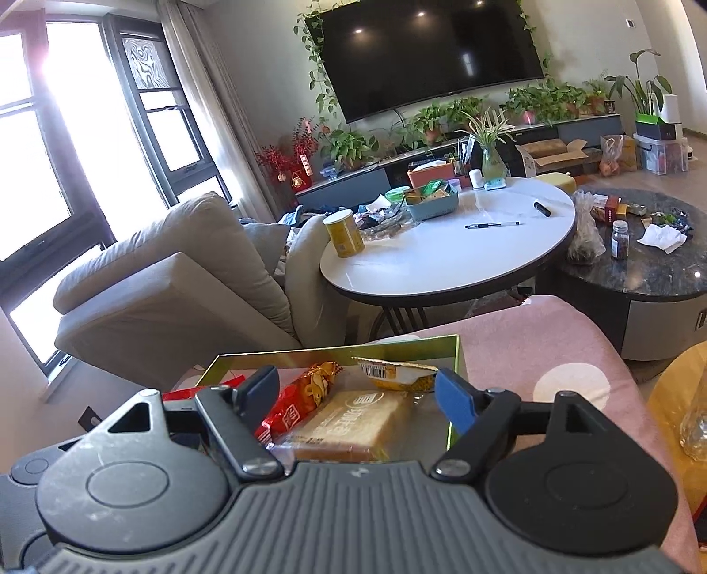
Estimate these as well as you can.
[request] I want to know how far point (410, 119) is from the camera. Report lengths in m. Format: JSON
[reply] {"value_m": 2.09}
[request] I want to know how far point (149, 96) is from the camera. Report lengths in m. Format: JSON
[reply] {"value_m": 1.49}
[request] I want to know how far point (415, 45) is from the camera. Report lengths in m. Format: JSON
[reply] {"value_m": 1.78}
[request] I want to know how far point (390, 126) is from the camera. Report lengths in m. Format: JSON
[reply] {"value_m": 2.15}
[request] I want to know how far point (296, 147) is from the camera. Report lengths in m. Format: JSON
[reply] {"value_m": 2.18}
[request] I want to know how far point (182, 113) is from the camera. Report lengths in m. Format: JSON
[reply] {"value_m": 1.81}
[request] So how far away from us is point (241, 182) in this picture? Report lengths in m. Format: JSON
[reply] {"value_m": 2.06}
